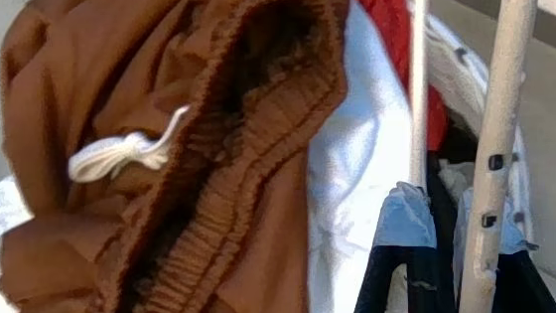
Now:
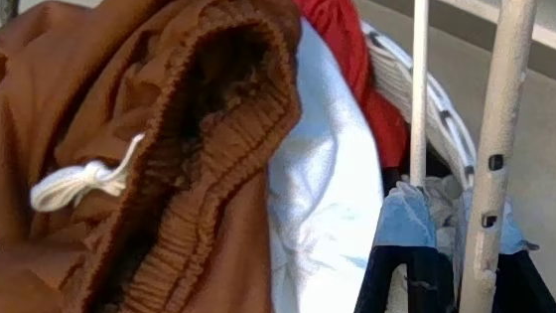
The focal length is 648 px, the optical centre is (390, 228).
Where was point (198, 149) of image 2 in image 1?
[240, 125]
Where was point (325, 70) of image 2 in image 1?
[369, 48]
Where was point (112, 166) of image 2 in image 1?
[153, 138]
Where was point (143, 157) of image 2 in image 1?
[186, 130]
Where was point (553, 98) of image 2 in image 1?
out of view
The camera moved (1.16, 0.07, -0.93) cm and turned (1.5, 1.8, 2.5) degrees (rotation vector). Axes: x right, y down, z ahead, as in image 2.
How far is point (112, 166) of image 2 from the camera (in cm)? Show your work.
Same point in image 1: (153, 138)
Lens distortion: small
Without the rotation = (153, 138) rotated by (-1.5, -1.8, -2.5) degrees = (127, 165)
Shift in x = 127 - 112 = 15 px
Pixels from centre = 127 - 390 = -263 px
Depth = (focal length * move right - pixels from centre * move ahead) / shift = (648 * 1.16 - (-263) * (-0.93)) / 15 = (751.68 - 244.59) / 15 = 507.09 / 15 = 33.8 cm
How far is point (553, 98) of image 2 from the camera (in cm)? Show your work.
Same point in image 1: out of view, so can't triangulate
Depth ≈ 75.4 cm
